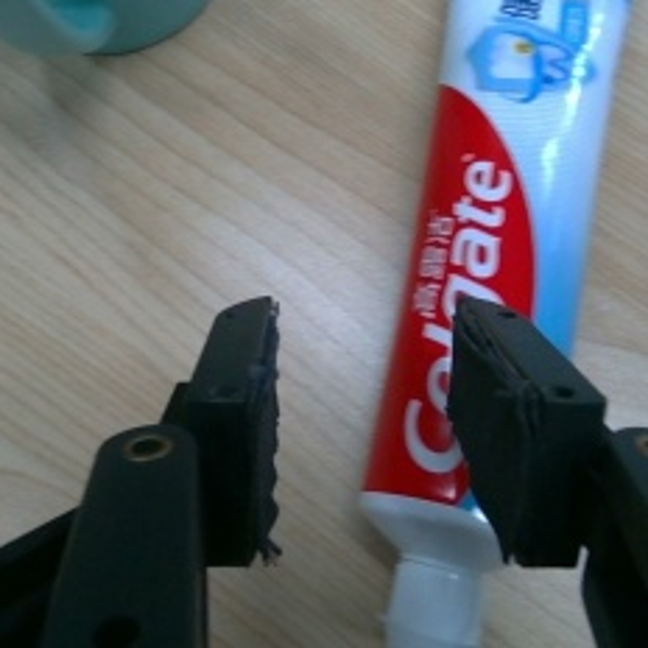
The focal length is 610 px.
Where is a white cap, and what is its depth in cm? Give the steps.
Position in the image: (437, 599)
Endpoints: (389, 603), (481, 603)
Apparent size = 481 − 389 = 92 px
Real size ≈ 1.9 cm
Depth = focal length × real size / apparent size = 610 × 1.9 / 92 = 12.6 cm
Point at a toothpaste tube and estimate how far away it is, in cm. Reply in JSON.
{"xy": [537, 26], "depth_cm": 15.7}
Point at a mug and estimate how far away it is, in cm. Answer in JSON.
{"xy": [54, 15], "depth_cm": 14.2}
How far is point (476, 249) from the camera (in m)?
0.133
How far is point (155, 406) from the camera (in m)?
0.157
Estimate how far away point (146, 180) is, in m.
0.179
